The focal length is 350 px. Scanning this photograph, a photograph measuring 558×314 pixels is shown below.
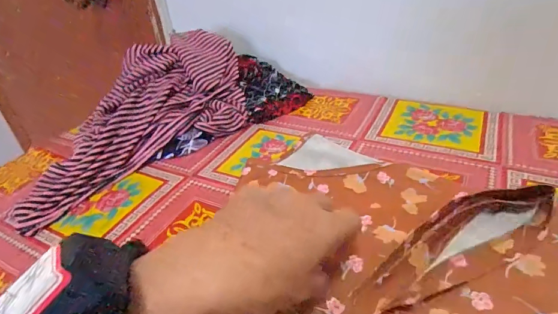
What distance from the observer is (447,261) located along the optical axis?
0.893 feet

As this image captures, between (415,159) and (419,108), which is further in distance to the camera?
(419,108)

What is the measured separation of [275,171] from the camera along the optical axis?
0.396 metres

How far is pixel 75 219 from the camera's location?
14.85 inches

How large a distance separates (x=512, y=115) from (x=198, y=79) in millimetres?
434

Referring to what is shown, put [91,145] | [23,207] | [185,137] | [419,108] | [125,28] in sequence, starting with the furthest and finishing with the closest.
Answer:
[125,28], [419,108], [185,137], [91,145], [23,207]

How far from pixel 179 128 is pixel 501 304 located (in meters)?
0.387

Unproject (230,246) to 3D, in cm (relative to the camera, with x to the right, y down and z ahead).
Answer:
(-2.6, 4.9, 19.2)

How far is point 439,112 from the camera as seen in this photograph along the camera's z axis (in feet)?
1.634

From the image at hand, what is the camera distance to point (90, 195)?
40.5cm

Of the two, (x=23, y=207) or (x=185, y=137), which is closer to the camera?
(x=23, y=207)

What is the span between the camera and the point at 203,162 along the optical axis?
445mm

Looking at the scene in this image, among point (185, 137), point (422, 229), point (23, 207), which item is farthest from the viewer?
point (185, 137)

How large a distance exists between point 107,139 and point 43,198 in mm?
96

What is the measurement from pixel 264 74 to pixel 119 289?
451mm

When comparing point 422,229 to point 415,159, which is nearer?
point 422,229

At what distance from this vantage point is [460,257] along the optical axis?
27.5 cm

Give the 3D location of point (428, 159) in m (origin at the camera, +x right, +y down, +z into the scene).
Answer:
(0.176, 0.002, 0.414)

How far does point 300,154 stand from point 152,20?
1.495 ft

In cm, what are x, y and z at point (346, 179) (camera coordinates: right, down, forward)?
(7.3, 2.4, 38.1)

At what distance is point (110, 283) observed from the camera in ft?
0.578

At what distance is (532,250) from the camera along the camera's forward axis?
0.935 feet

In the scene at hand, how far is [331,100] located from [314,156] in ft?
0.555
